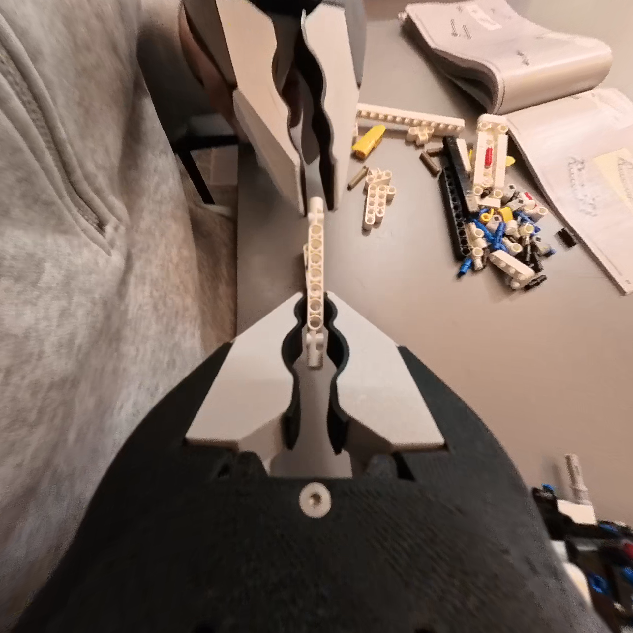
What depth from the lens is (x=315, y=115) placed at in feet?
0.467

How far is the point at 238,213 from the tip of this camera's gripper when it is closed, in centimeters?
11.4

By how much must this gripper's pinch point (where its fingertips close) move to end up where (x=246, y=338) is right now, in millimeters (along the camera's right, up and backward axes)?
(-26, -23, 56)

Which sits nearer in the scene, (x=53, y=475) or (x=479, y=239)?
(x=53, y=475)

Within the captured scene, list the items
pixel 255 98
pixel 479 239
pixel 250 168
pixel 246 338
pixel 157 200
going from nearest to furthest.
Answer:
pixel 246 338 < pixel 255 98 < pixel 157 200 < pixel 479 239 < pixel 250 168

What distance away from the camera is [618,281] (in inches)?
7.83

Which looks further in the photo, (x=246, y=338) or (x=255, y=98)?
(x=255, y=98)

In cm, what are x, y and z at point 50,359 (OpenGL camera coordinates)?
(-9.0, -1.5, -9.0)

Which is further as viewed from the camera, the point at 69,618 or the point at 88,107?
the point at 88,107

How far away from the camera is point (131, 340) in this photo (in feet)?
0.492

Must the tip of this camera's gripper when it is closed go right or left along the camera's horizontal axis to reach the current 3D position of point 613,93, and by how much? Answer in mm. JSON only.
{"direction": "right", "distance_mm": 282}

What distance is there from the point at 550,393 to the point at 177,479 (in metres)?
0.217

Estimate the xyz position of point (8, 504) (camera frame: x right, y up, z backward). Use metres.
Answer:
(-0.092, -0.056, -0.079)

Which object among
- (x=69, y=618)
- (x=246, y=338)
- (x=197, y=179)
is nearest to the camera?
(x=69, y=618)

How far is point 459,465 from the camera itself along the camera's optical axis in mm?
59

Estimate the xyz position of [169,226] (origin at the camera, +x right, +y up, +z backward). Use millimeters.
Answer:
(-100, 62, -181)

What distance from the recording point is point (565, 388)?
0.572 feet

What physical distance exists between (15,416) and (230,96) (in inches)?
6.10

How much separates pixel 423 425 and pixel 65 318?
0.414 ft

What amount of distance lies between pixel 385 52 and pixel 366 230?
0.233m

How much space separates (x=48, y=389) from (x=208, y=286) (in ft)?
0.379

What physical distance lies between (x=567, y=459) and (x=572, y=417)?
0.030 meters

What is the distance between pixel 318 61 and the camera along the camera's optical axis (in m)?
0.134

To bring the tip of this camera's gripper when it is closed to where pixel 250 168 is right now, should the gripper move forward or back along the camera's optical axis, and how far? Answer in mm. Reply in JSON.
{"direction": "forward", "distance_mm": 79}

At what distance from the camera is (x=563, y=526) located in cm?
12.7

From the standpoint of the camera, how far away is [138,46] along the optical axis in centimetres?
18.4

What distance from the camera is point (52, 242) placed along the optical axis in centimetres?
9.9
